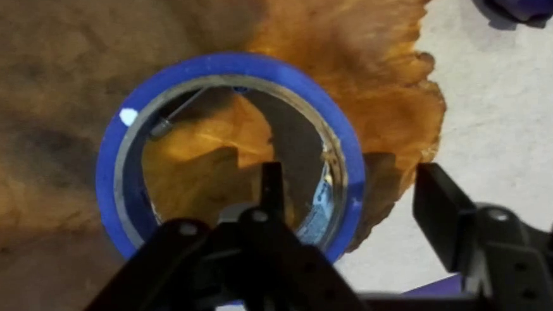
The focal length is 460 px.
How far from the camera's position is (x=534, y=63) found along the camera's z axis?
0.762ft

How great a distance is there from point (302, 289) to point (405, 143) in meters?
0.099

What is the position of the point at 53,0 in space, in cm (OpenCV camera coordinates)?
(-7.4, -5.1, 15.0)

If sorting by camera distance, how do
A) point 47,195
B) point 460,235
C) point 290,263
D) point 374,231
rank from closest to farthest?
point 290,263 < point 460,235 < point 47,195 < point 374,231

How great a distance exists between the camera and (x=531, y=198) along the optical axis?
29.1 centimetres

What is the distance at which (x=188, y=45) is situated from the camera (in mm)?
167

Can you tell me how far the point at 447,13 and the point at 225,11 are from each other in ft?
0.339

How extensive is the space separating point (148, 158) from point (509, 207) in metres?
0.222

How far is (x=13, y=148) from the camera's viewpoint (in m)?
0.172

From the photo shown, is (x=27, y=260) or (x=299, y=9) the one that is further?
(x=27, y=260)

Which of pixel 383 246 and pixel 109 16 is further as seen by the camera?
pixel 383 246

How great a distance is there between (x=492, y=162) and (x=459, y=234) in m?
0.147

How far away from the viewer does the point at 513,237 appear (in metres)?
0.115

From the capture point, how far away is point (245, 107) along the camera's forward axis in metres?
0.184

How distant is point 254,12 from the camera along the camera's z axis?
0.159 meters

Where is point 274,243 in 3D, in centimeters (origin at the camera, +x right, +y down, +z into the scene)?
(0.0, 2.1, 10.9)

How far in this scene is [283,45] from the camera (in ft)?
0.538

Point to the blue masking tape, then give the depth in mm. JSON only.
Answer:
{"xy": [231, 63], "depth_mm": 150}
